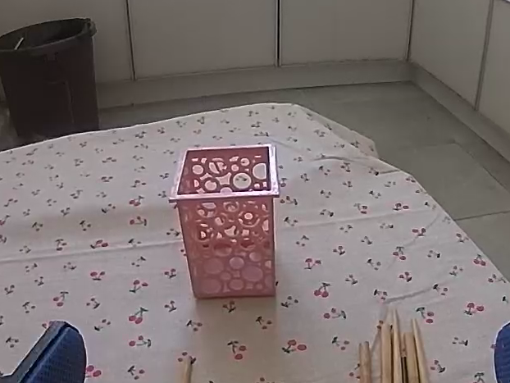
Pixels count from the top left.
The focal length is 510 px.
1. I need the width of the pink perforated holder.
approx. 68 millimetres
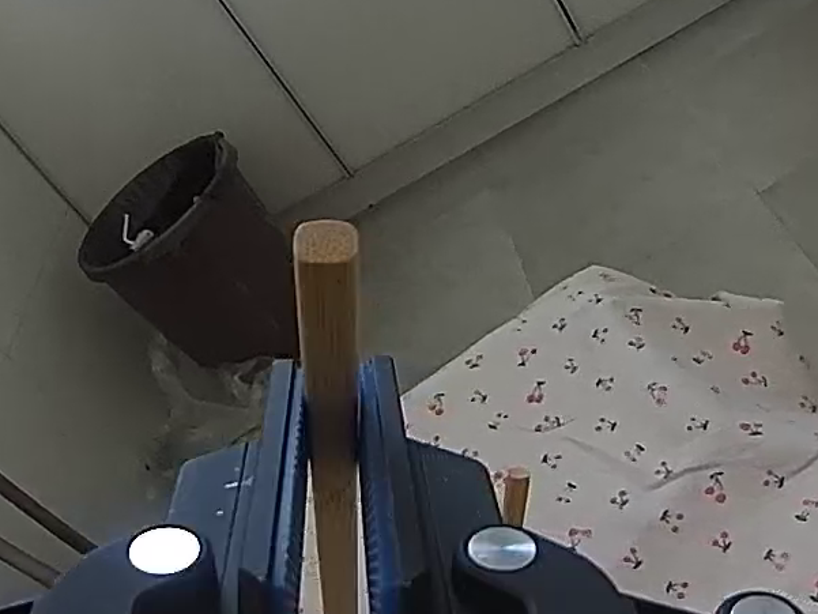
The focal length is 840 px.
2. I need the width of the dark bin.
approx. 213 millimetres
